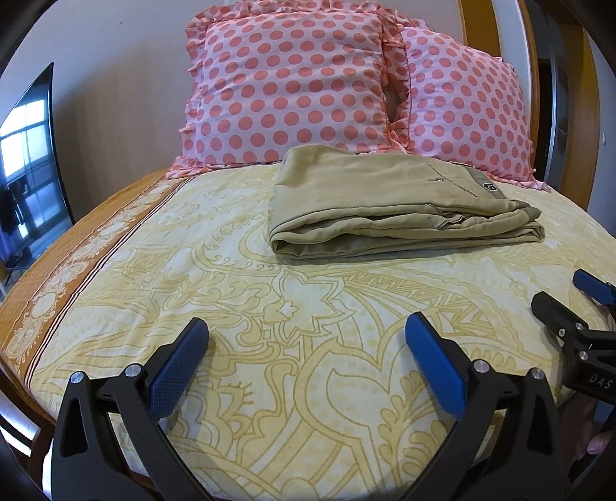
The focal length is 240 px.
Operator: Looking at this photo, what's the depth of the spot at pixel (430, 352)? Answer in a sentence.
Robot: The depth at the spot at pixel (430, 352) is 0.081 metres.
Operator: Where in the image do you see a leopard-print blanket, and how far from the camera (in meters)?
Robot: The camera can't see the leopard-print blanket from here.
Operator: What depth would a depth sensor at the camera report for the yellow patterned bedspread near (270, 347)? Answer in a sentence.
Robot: The depth at the yellow patterned bedspread near (270, 347) is 0.107 metres.
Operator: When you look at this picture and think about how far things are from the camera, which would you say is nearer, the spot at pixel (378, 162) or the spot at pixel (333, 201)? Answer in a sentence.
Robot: In the depth comparison of the spot at pixel (378, 162) and the spot at pixel (333, 201), the closer one is the spot at pixel (333, 201).
